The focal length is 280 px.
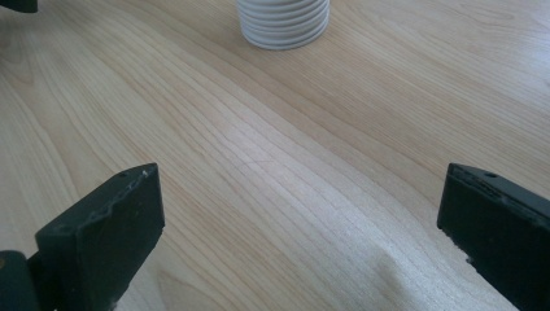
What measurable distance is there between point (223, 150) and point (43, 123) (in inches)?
5.76

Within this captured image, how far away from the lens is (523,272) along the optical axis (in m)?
0.06

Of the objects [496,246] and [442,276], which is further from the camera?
[442,276]

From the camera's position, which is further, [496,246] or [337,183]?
[337,183]

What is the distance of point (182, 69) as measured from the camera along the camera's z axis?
8.64 inches

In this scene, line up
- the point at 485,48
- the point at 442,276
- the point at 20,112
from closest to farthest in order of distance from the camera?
the point at 442,276
the point at 485,48
the point at 20,112

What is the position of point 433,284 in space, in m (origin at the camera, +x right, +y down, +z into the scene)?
(0.070, 0.057, 0.123)

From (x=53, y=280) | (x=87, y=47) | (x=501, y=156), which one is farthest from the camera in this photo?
(x=87, y=47)

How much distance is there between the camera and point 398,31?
8.30 inches

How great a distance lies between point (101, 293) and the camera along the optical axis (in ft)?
0.20

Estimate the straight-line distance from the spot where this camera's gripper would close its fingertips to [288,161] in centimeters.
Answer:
5.2

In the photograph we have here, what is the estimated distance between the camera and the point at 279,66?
0.21 meters

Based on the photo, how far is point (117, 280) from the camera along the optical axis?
0.07 metres

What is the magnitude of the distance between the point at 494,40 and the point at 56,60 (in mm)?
352

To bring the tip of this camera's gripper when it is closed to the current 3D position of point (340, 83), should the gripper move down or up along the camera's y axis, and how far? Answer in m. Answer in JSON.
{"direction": "up", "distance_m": 0.055}

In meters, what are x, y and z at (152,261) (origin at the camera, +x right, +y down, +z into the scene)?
(-0.062, 0.054, 0.143)

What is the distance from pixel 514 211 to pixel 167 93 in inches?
8.03

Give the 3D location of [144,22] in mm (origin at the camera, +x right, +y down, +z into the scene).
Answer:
(-122, -124, 263)

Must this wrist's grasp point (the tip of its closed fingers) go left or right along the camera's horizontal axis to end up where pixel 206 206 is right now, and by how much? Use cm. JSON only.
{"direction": "left", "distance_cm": 4.6}

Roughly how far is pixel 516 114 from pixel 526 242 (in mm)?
137

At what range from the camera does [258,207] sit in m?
0.15

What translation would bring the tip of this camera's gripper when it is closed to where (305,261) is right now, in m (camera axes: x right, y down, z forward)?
(0.006, 0.044, 0.022)

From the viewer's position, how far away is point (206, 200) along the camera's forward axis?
15.8cm

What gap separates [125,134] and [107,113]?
0.095ft

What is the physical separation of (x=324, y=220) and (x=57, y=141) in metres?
0.19

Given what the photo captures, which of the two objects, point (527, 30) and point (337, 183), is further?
point (527, 30)

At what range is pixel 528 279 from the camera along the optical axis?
6.3 cm
